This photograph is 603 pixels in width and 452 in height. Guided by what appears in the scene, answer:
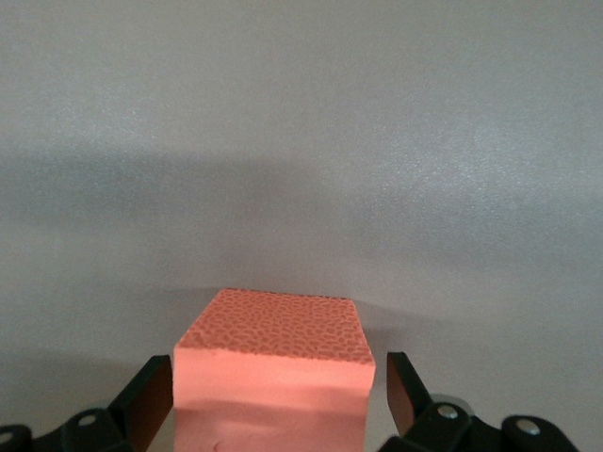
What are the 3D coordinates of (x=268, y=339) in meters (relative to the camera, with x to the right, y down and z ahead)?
(-0.011, 0.036, 0.117)

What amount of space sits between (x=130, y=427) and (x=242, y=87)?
5.16 inches

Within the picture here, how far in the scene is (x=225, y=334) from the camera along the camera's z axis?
0.12m

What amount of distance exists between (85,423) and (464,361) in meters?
0.15

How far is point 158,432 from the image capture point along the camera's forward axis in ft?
0.57

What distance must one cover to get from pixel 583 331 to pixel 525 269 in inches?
1.66

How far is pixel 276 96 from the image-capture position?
0.15m

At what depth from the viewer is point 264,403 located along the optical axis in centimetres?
10.8

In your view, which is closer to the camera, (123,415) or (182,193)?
(123,415)

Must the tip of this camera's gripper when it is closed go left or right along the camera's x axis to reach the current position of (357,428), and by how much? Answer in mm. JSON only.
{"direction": "right", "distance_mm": 27}

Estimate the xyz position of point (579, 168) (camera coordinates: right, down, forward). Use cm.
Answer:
(12.1, -2.6, 15.8)

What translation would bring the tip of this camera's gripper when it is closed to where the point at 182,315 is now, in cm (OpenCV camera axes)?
(-4.4, -1.9, 0.2)

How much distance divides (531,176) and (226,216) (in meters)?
0.14

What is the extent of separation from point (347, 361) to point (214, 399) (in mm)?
41

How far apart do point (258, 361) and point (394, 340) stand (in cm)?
8.3

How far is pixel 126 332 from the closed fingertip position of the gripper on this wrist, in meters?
0.07

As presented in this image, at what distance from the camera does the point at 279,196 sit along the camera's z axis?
0.16 metres

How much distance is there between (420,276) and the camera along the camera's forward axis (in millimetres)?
164

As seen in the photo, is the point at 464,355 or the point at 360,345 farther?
the point at 464,355

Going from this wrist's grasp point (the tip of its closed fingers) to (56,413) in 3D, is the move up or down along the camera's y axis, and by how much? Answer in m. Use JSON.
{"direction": "down", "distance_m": 0.029}

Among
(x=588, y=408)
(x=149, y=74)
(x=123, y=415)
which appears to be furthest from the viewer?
(x=588, y=408)

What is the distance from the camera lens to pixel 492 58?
152mm

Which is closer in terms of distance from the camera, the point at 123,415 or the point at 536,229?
the point at 123,415

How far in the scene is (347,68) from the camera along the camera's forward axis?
152mm

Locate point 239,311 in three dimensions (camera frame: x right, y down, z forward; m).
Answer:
(-0.024, 0.032, 0.139)

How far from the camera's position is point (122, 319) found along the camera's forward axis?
0.17 metres

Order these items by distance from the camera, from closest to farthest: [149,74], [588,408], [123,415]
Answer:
[123,415]
[149,74]
[588,408]
